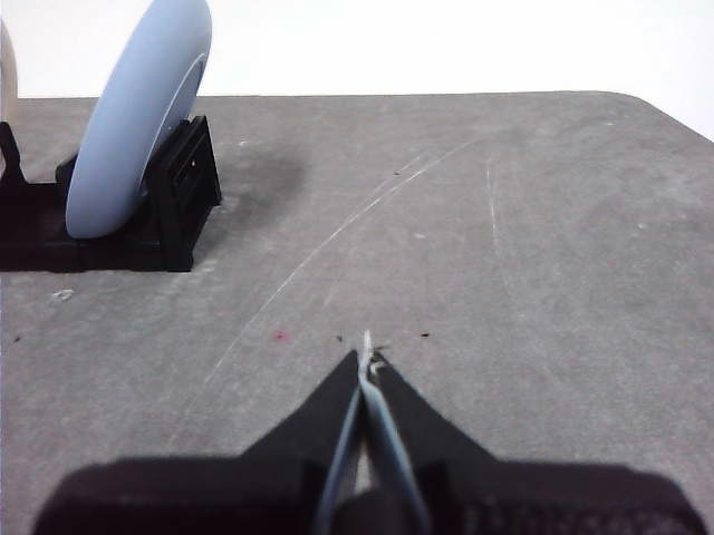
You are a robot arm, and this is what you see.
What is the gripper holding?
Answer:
The gripper doesn't appear to be holding anything.
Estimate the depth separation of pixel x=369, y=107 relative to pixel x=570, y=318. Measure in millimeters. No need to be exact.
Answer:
364 mm
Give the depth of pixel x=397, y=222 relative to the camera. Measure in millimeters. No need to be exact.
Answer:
429 mm
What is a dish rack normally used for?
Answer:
It is used to hold dishes upright while they dry or are stored.
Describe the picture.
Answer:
A gripper points across a scuffed grey surface, with a light-blue plate standing in a black rack at the upper left.
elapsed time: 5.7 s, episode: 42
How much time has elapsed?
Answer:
5.7 seconds have elapsed.
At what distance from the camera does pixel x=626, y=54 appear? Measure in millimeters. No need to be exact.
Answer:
717 mm
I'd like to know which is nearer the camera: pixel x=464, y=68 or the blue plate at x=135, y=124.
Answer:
The blue plate at x=135, y=124
